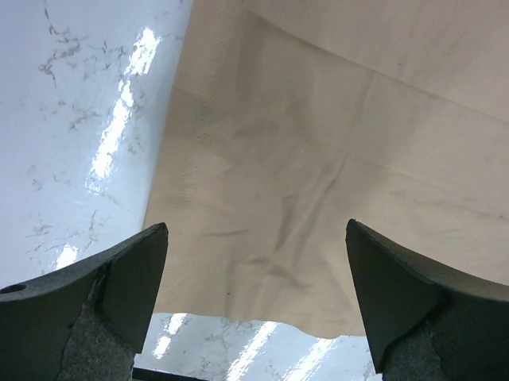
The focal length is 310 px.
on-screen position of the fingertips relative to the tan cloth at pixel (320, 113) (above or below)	below
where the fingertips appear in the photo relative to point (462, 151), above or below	below
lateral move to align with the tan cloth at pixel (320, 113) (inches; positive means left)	-1.5
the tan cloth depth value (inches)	7.4
